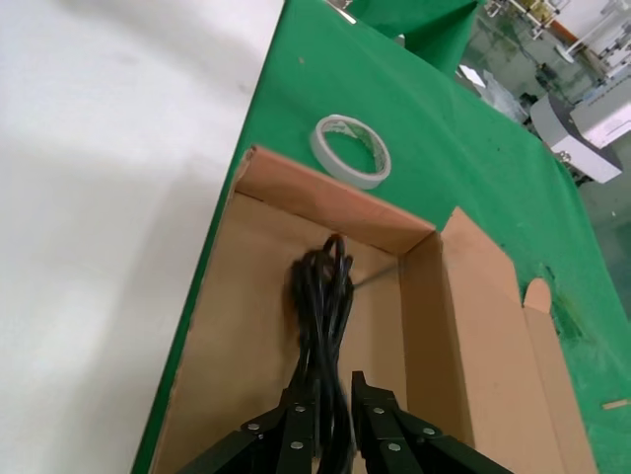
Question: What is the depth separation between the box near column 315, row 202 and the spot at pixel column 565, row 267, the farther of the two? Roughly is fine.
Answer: 22 cm.

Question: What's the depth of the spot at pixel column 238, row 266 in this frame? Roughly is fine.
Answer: 28 cm.

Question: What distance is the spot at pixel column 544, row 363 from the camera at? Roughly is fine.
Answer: 40 cm.

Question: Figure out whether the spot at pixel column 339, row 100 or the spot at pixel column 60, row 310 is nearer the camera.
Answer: The spot at pixel column 60, row 310.

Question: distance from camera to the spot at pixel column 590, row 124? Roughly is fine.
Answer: 259 cm.

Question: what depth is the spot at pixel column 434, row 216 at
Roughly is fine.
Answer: 44 cm.

